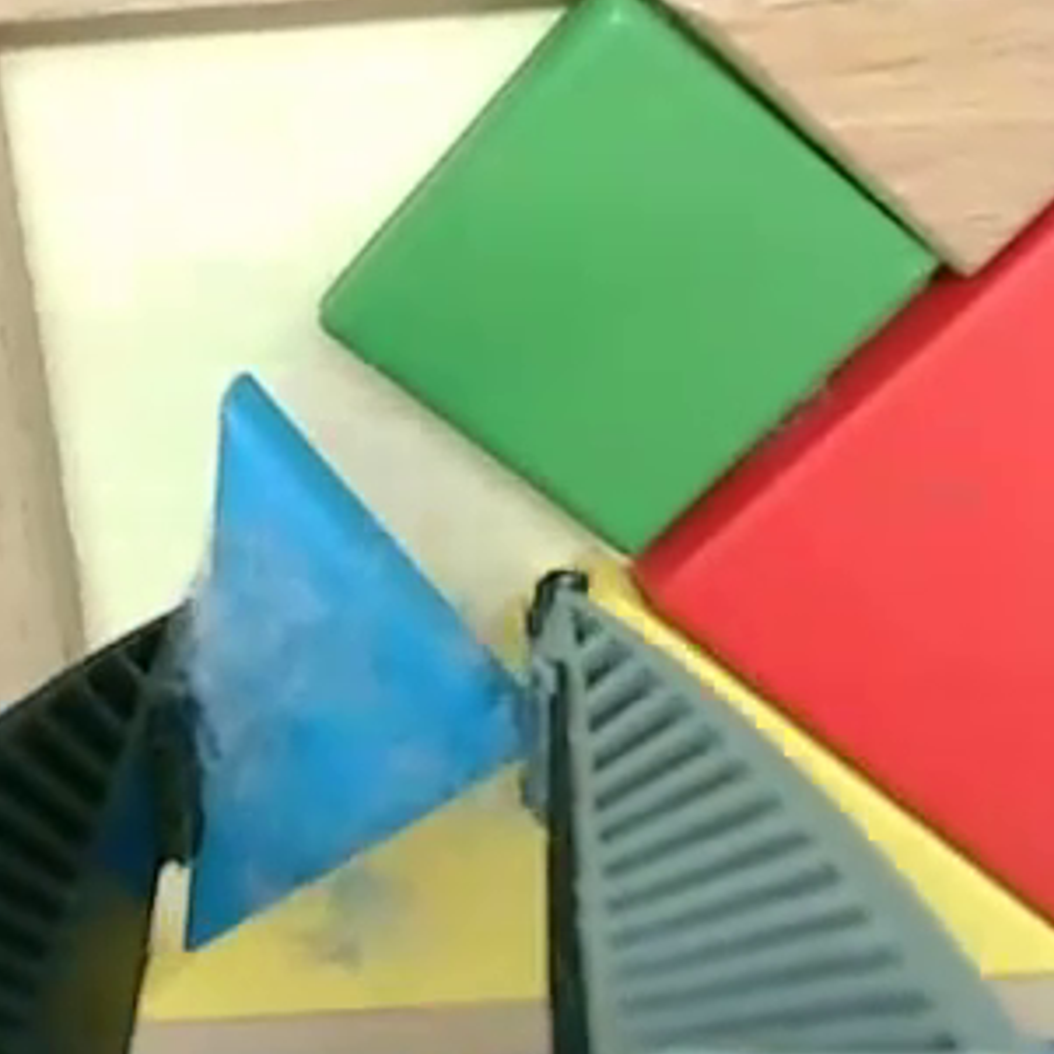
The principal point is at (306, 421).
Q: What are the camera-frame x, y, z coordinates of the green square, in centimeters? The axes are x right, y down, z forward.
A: (2.5, -1.3, 12.5)
